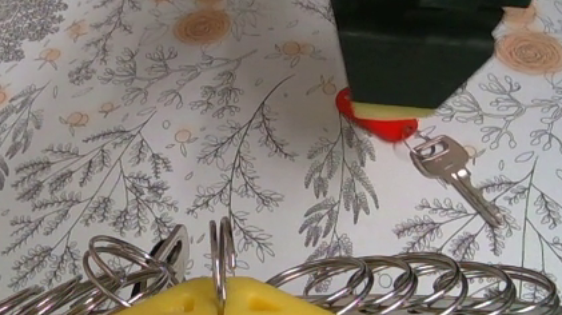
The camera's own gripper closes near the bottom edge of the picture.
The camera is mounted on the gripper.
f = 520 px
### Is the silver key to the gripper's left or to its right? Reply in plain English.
Pretty sure it's right.

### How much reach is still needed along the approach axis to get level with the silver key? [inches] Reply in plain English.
About 6.2 inches along the axis.

